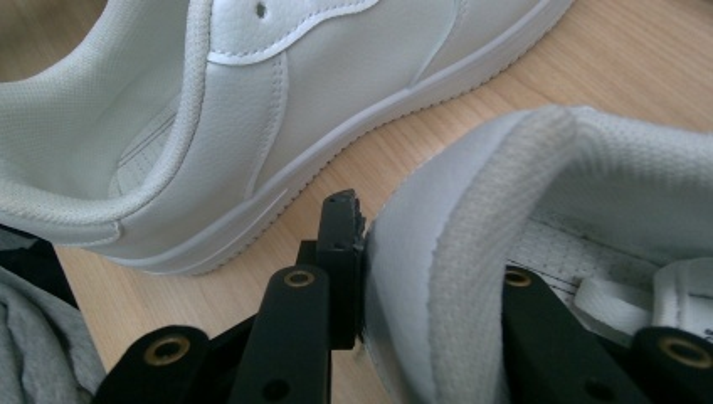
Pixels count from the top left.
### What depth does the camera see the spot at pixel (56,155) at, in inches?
Around 5.7 in.

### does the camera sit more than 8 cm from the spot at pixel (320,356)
No

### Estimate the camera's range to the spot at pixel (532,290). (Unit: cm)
It's about 7.3 cm away.

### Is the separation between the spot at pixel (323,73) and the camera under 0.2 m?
Yes

